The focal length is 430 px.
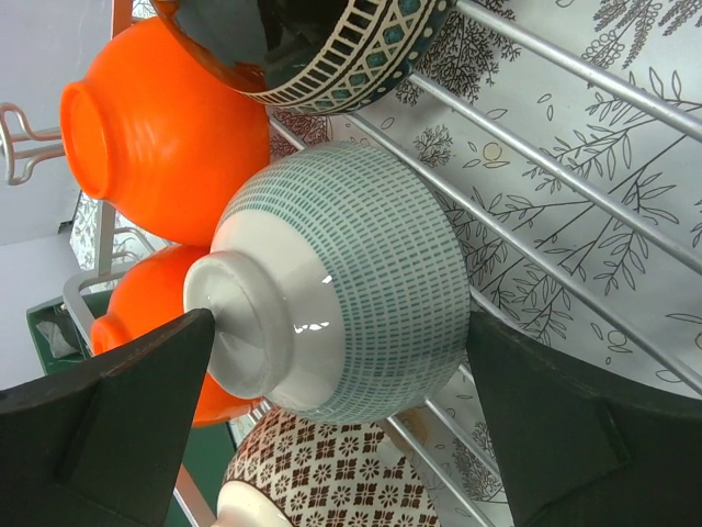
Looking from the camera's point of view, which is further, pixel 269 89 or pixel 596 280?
pixel 596 280

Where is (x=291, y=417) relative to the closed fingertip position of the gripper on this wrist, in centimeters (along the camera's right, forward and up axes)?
(-2.2, 4.4, -4.9)

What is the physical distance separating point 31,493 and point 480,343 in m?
0.115

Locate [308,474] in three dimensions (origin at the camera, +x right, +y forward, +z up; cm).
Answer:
(-1.3, 16.8, -8.1)

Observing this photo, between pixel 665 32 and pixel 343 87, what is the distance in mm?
96

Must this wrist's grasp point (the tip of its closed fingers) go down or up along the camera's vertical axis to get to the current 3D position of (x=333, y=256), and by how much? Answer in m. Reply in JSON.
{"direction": "up", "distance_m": 0.021}

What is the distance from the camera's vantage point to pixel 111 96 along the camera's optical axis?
0.167 meters

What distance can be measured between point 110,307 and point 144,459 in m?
0.147

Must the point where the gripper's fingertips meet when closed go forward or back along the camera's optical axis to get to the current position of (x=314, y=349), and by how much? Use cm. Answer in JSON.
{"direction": "back", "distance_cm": 2.3}

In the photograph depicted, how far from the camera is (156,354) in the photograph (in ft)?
0.348

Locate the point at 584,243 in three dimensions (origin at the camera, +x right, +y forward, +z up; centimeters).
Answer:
(8.7, 15.4, 0.9)

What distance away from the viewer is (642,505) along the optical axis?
0.213 ft

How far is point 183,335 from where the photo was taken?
0.405 feet

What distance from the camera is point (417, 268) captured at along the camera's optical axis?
0.415 feet

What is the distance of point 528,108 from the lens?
15.5 centimetres

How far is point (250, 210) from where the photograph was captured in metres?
0.138

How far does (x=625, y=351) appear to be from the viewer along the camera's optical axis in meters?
0.153

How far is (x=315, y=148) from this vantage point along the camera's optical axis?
14.7 centimetres

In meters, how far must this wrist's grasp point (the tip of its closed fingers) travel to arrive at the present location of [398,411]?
0.039

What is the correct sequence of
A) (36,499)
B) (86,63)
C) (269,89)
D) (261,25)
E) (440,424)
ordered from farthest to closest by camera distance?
1. (86,63)
2. (440,424)
3. (269,89)
4. (261,25)
5. (36,499)

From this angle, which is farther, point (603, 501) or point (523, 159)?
point (523, 159)

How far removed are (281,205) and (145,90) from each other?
8.4 centimetres

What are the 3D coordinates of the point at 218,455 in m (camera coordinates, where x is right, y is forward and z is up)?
(-0.107, 0.371, -0.162)

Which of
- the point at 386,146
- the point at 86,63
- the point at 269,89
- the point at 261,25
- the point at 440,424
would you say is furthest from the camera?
the point at 86,63

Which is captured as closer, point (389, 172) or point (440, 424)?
point (389, 172)

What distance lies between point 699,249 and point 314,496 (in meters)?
0.157

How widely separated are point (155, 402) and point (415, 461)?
0.115m
